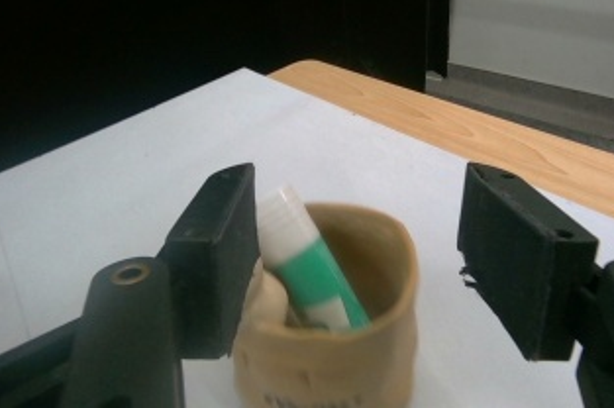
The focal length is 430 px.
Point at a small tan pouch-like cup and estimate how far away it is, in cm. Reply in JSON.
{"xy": [305, 367], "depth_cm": 14.2}
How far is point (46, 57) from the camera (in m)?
0.567
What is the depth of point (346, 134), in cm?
37.8
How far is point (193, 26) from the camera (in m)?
0.705
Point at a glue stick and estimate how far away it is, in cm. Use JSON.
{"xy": [297, 255], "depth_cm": 15.9}
